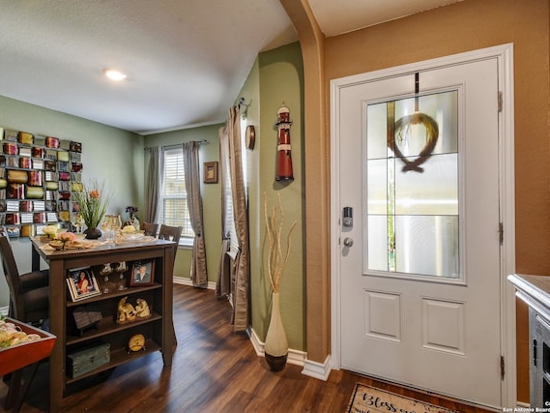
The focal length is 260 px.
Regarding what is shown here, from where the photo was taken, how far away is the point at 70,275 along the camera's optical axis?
159 centimetres

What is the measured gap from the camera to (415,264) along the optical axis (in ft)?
5.64

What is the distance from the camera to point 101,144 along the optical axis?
12.8ft

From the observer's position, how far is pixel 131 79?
8.48 feet

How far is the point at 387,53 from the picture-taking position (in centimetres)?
175

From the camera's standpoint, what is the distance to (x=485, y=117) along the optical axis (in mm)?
1529

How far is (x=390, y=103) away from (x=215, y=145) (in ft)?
8.84

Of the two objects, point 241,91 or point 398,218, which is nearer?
point 398,218

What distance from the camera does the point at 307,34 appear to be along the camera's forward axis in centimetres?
173

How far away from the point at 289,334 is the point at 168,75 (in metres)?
2.52

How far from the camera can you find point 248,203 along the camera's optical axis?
8.13 feet

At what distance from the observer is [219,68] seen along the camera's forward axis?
2403 mm

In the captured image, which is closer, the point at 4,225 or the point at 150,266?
the point at 150,266

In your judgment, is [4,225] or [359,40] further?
[4,225]

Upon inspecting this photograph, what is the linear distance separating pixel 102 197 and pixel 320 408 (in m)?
3.87

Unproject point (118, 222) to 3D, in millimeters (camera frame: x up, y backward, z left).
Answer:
(-136, -2207, 1300)

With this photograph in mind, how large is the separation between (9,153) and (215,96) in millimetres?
2349

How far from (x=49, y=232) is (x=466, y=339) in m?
2.68

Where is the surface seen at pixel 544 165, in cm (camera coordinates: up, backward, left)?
(22, -142, -145)

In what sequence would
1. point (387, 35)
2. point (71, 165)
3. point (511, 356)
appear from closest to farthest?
1. point (511, 356)
2. point (387, 35)
3. point (71, 165)

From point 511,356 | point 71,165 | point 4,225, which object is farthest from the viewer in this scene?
point 71,165

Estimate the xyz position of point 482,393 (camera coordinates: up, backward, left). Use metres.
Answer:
(-1.09, -1.54, -1.22)

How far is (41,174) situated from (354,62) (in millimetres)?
3684
